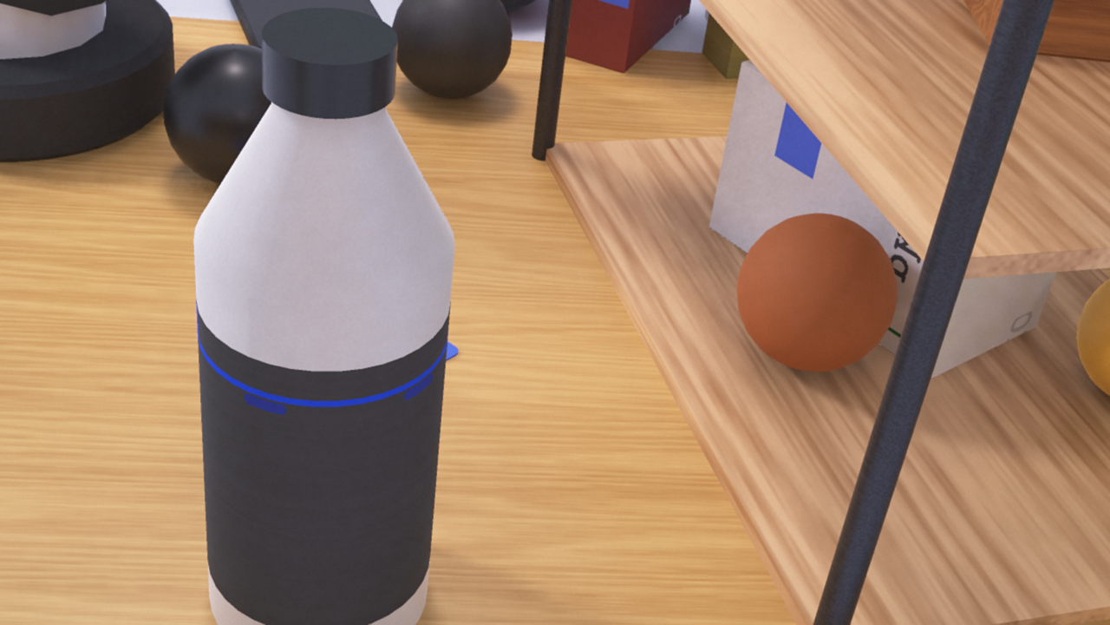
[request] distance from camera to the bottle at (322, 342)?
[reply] 32.8 cm
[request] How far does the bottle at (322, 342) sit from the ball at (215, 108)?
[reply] 25.6 cm
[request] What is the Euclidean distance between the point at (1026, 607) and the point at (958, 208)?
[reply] 16.8 cm
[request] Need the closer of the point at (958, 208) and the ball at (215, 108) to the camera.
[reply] the point at (958, 208)
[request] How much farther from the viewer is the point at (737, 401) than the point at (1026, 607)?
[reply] 6.8 cm
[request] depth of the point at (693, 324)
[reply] 53.8 cm
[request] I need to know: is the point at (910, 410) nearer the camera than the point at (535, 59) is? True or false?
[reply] true
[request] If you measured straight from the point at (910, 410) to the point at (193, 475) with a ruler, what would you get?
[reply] 22.6 cm
